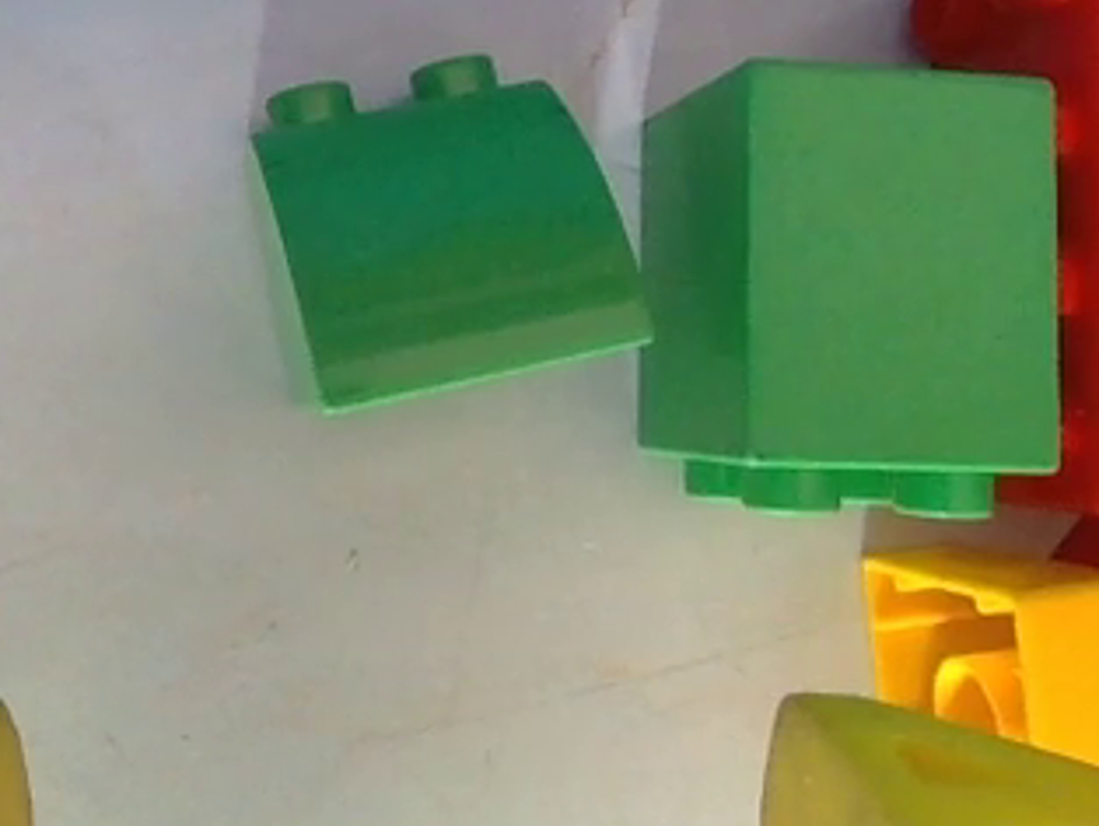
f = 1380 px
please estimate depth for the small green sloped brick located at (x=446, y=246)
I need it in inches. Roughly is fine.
about 5 in
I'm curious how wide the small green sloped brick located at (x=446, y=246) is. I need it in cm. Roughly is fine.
about 3 cm
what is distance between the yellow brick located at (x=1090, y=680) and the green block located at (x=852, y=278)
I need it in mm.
about 44 mm
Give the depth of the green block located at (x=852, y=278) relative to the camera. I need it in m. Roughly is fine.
about 0.13 m
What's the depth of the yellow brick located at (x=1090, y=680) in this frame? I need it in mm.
about 129 mm
